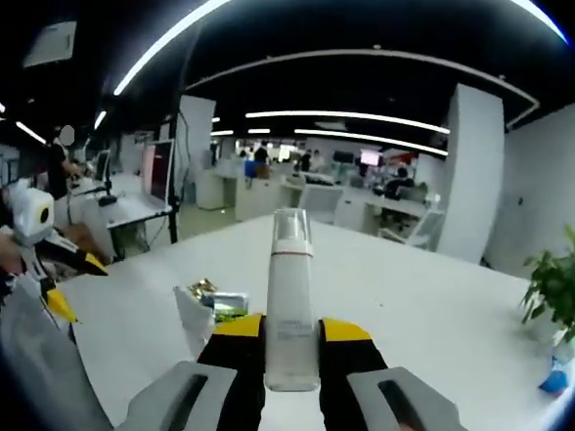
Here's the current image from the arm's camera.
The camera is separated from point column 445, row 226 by 213.3 centimeters.
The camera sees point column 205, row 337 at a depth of 17.5 centimeters.
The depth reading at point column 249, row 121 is 539.1 centimeters.
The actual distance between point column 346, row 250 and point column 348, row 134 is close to 496.1 centimeters.
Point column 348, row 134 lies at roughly 499.7 centimeters from the camera.
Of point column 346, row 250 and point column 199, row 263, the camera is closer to point column 199, row 263.
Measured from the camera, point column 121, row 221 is 51.6 centimeters away.
